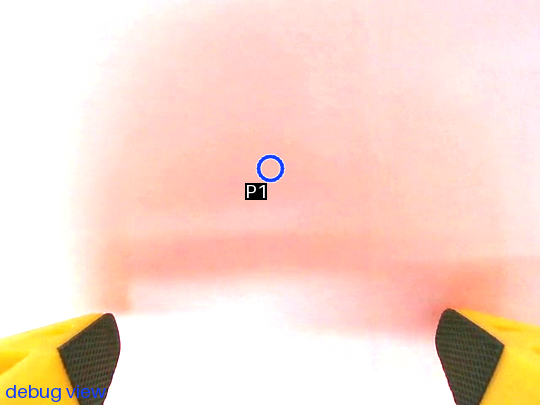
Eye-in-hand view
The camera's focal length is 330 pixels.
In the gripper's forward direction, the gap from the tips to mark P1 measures 0.020 m.
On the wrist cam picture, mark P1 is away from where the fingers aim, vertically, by 0.040 m up.
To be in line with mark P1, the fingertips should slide 0.002 m to the left.
